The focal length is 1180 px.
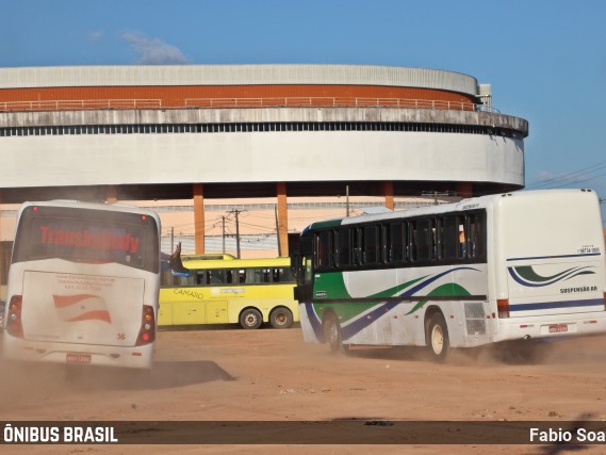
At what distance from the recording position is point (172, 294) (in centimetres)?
5260

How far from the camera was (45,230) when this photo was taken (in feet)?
64.6

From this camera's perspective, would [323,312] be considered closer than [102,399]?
No

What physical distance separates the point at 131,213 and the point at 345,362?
8627mm

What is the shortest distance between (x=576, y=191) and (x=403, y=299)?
5237mm

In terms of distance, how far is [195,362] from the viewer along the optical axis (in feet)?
92.5

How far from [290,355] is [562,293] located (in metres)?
9.44

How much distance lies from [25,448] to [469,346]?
44.2ft

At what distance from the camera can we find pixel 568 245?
2398 centimetres

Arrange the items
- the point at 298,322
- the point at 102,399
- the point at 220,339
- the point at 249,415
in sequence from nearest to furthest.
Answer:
1. the point at 249,415
2. the point at 102,399
3. the point at 220,339
4. the point at 298,322

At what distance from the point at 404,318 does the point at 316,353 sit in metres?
4.87

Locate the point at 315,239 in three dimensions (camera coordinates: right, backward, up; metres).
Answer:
(0.35, -32.22, -0.32)

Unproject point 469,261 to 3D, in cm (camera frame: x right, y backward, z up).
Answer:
(347, -2455, -71)

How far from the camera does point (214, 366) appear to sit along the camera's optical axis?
26662 mm

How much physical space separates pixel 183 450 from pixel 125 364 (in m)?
7.63

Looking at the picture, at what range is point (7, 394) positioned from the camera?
19.0m

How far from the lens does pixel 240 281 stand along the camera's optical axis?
52955 mm

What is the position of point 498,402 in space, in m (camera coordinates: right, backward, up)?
(2.76, -16.58, -2.46)

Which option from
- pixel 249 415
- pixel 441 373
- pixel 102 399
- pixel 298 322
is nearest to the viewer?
pixel 249 415

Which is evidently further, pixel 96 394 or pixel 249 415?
pixel 96 394

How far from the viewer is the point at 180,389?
66.0 feet

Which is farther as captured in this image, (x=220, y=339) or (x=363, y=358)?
(x=220, y=339)

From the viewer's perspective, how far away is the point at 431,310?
86.6 feet
